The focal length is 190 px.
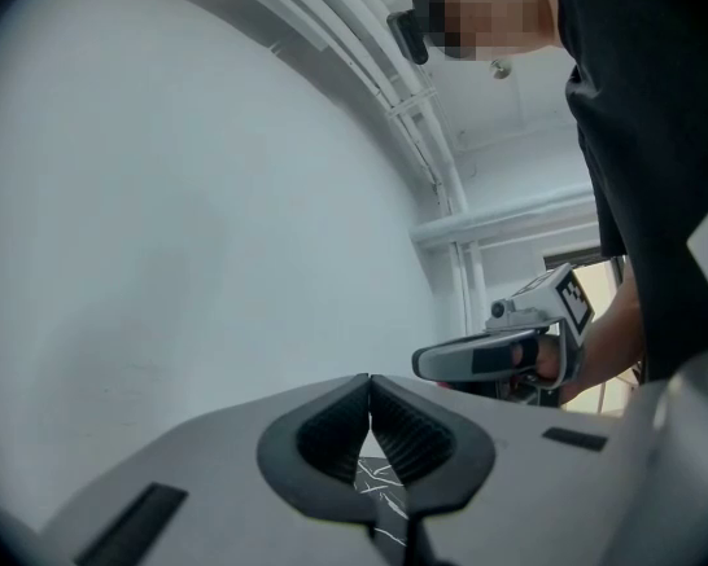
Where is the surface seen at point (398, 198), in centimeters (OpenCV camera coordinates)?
(40.2, -77.4, 167.8)

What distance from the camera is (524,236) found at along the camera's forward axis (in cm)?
149.2

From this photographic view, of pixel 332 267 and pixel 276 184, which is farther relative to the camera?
pixel 332 267

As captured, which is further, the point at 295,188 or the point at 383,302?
the point at 383,302

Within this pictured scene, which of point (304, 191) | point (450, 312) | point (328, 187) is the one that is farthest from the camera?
point (450, 312)

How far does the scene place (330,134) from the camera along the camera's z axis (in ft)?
3.400

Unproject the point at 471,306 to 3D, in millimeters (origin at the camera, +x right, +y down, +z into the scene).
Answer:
(1085, 220, 1632)

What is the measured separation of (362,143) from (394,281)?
110.1 cm

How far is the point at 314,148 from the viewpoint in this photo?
925 millimetres

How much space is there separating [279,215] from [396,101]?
1.303 metres

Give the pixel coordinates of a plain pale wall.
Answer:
(188,207)

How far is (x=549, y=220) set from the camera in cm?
116.6

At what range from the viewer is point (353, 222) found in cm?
110.5

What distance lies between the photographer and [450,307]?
1.876 m

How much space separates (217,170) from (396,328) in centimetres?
127.1

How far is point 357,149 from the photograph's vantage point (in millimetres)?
1250

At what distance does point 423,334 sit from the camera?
1656 mm

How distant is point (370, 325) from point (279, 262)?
2.014 ft
